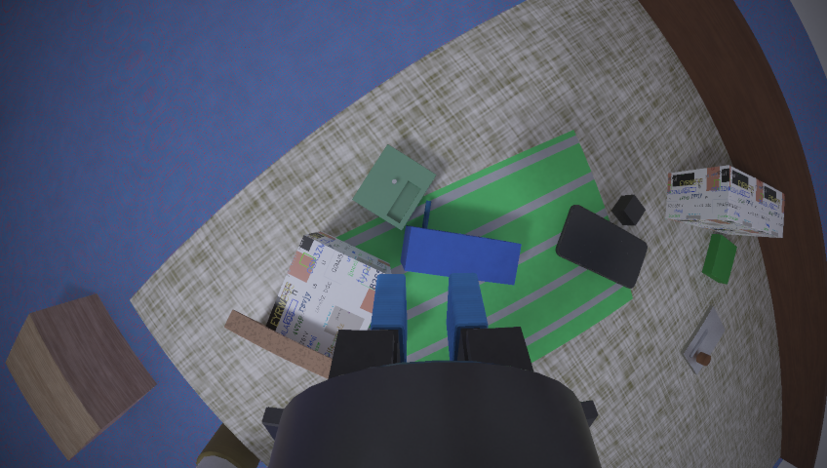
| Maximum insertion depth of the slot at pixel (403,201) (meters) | 0.009 |
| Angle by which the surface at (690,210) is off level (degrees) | 90 |
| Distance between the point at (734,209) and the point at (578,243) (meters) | 0.238 |
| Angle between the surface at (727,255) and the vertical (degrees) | 90 |
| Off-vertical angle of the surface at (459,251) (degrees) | 90 |
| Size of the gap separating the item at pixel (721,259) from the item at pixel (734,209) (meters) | 0.006 |
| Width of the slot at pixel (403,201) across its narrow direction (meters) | 0.016 |
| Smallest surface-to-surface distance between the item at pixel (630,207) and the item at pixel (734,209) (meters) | 0.074 |
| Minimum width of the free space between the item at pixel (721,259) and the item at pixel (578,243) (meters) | 0.161 |
